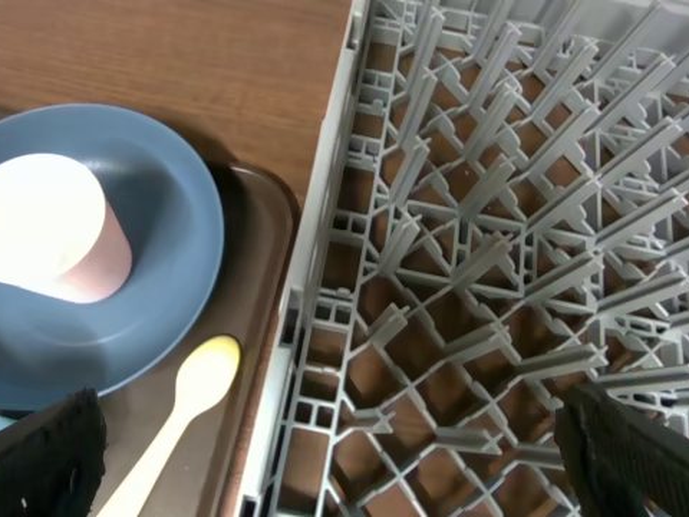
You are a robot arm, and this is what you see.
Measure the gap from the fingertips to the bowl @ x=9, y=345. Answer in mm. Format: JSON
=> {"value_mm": 293}
